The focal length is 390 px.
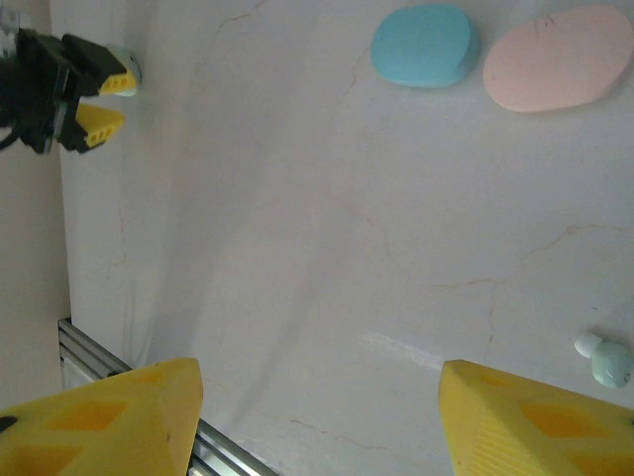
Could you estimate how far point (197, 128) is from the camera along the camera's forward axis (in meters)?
0.384

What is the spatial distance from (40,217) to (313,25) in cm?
60.7

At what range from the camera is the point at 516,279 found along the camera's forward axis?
216 millimetres

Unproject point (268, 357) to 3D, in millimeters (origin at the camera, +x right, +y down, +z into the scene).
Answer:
(-41, 110, 353)

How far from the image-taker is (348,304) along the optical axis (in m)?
0.292

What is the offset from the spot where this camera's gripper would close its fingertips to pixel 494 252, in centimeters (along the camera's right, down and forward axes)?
(10.2, -2.5, 12.8)

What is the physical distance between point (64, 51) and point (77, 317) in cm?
46.7

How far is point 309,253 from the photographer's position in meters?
0.309

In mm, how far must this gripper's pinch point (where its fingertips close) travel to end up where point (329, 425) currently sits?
254

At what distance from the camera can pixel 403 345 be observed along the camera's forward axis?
26.6 centimetres

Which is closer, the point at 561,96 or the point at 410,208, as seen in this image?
the point at 561,96

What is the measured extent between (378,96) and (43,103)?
0.278 meters

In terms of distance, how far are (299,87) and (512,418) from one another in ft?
0.913

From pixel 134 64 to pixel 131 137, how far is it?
0.082 metres

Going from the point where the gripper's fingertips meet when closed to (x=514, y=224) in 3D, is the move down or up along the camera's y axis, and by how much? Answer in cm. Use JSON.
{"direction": "up", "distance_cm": 4.1}

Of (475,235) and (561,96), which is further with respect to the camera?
(475,235)

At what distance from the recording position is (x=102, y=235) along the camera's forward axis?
547mm

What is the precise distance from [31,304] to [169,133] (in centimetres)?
47.5

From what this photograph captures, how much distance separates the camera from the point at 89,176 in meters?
0.551

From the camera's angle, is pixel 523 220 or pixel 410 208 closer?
pixel 523 220

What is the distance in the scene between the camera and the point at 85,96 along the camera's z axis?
1.122 feet

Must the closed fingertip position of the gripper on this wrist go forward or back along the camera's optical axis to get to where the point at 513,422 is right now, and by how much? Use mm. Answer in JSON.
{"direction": "back", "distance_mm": 31}

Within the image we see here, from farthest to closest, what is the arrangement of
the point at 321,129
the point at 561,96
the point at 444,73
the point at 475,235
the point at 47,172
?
the point at 47,172 > the point at 321,129 > the point at 475,235 > the point at 444,73 > the point at 561,96

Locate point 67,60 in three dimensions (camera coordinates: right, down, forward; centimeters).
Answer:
(-20.6, -14.7, 32.2)

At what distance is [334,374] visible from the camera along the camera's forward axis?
1.009 ft

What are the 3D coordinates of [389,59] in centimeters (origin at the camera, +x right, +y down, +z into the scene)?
(4.4, -10.2, 22.3)

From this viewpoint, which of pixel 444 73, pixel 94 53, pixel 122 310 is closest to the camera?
pixel 444 73
